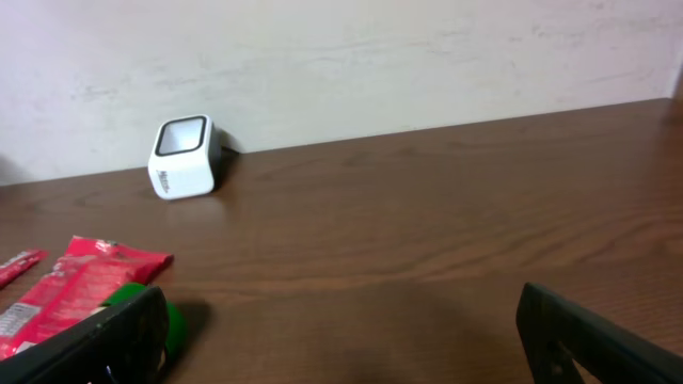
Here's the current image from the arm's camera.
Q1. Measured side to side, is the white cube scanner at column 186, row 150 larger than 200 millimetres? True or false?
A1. false

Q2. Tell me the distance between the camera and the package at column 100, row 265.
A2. 340 millimetres

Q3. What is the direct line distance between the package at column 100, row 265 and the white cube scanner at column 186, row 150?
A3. 202 millimetres

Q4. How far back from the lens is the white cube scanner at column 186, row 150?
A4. 493 millimetres

